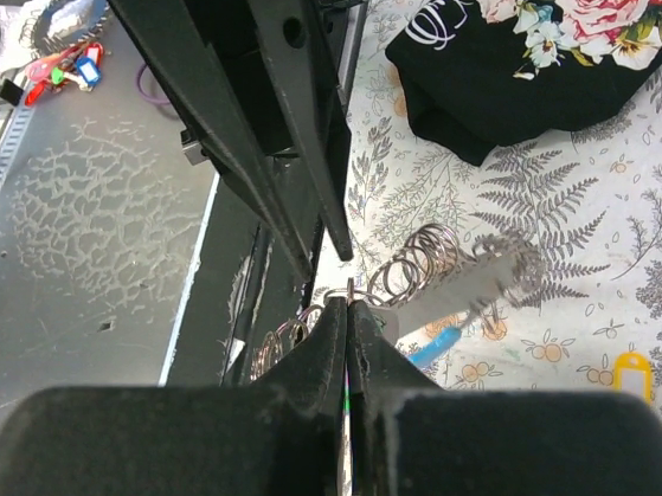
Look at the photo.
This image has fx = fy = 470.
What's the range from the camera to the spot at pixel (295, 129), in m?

0.163

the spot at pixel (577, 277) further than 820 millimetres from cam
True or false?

False

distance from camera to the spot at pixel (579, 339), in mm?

321

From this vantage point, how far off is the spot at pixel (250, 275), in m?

0.437

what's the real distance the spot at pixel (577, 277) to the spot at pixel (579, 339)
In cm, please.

4.6

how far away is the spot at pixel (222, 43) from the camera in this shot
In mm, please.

177

